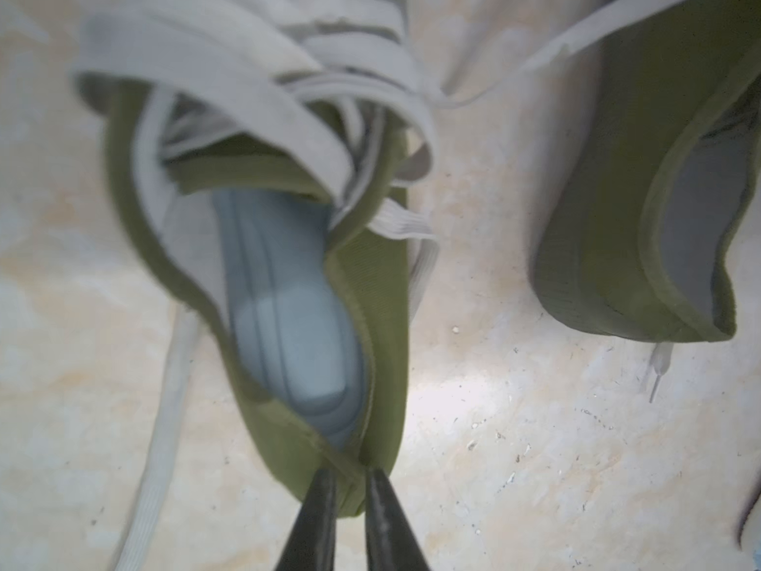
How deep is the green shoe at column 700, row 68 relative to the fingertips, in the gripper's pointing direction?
0.078 m
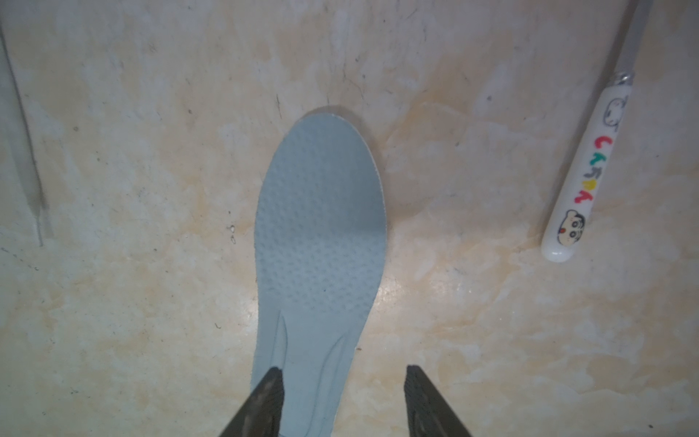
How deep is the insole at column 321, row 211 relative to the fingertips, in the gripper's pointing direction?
0.071 m
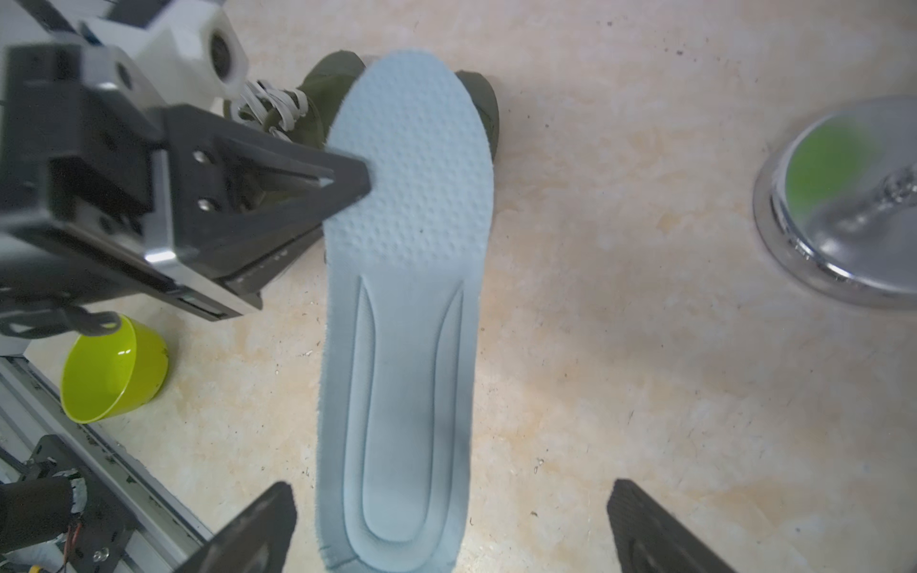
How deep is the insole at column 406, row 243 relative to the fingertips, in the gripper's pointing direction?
0.074 m
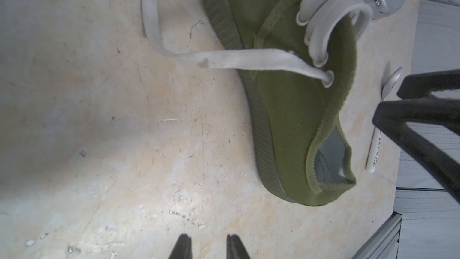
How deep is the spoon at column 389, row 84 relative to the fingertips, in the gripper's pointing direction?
0.291 m
